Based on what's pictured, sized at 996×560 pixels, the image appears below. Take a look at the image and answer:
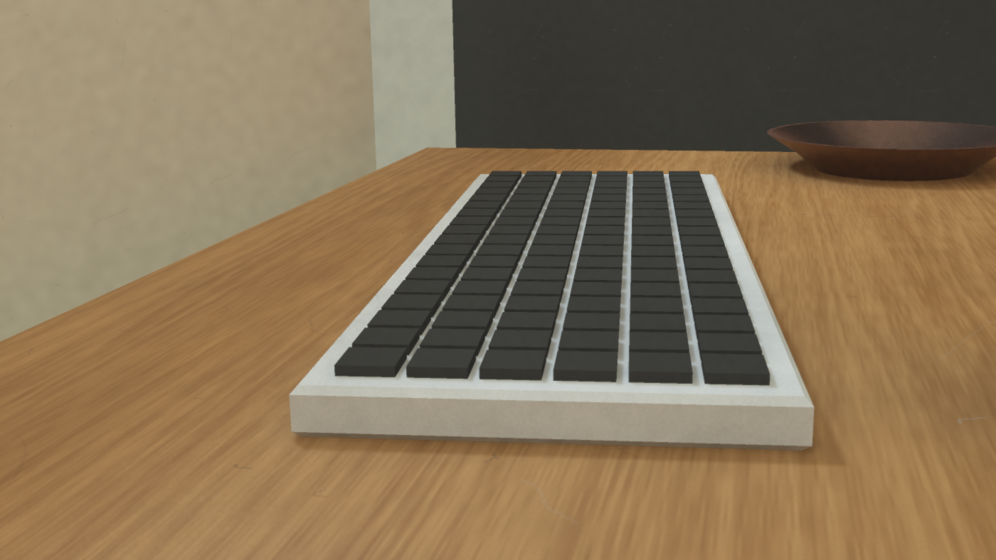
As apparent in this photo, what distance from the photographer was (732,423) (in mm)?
280

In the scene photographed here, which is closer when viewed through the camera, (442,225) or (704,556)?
(704,556)

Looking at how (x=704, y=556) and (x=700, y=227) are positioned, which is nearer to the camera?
(x=704, y=556)

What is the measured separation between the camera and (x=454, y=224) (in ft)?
1.579

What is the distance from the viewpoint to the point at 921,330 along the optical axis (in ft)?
1.243

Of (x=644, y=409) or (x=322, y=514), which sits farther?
(x=644, y=409)

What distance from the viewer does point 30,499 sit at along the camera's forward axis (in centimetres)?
26.2

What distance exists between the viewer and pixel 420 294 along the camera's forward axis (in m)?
0.371

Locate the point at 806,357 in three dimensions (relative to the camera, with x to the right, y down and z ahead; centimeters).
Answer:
(9.5, 2.4, 35.2)

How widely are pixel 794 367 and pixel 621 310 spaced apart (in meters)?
0.068

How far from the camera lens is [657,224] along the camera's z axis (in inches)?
18.62

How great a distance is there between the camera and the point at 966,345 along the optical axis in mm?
361

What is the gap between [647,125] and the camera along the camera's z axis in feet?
3.102

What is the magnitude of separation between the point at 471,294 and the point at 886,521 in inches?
6.38

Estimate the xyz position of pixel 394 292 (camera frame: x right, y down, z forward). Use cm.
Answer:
(-3.4, 0.4, 37.2)

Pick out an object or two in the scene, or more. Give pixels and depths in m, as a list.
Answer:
- keyboard [568,325]: 0.330 m
